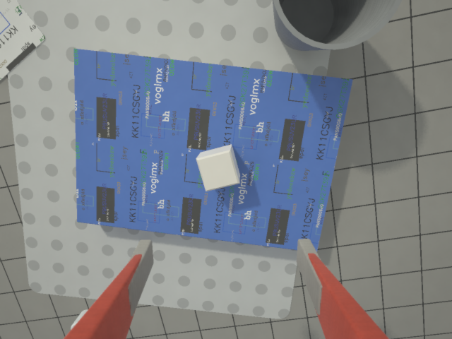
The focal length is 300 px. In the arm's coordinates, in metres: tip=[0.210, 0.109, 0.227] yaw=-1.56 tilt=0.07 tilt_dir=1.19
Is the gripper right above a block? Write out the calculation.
Block: pixel (218, 168)
Where the gripper would land: (234, 176)
Gap right in the picture ≈ -0.012 m
Gap up in the picture ≈ 0.014 m
Picture right, in the arm's axes = (cos(yaw), sin(yaw)) = (cos(-1.56), sin(-1.56)) = (0.011, -1.000)
Picture up, in the arm's axes = (-sin(yaw), cos(yaw)) = (1.000, 0.011)
Move = gap right × picture right + gap up × picture up = -0.012 × (0.011, -1.000) + 0.014 × (1.000, 0.011) = (0.014, 0.012) m
Goal = tip + move = (0.210, 0.109) + (0.014, 0.012) = (0.224, 0.121) m
Distance to move = √(0.014² + 0.012²) = 0.018 m
Lined up (within 0.02 m)? 0.018 < 0.02, so yes
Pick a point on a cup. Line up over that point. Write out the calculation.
Cup: pixel (330, 22)
Where the gripper would land: (234, 176)
Gap right in the picture ≈ 0.081 m
Gap up in the picture ≈ 0.130 m
Picture right, in the arm's axes = (cos(yaw), sin(yaw)) = (cos(-1.56), sin(-1.56)) = (0.011, -1.000)
Picture up, in the arm's axes = (-sin(yaw), cos(yaw)) = (1.000, 0.011)
Move = gap right × picture right + gap up × picture up = 0.081 × (0.011, -1.000) + 0.130 × (1.000, 0.011) = (0.131, -0.080) m
Goal = tip + move = (0.210, 0.109) + (0.131, -0.080) = (0.341, 0.029) m
Distance to move = √(0.131² + (-0.080)²) = 0.153 m
Lined up before moving (within 0.02 m)? 0.153 ≥ 0.02, so no
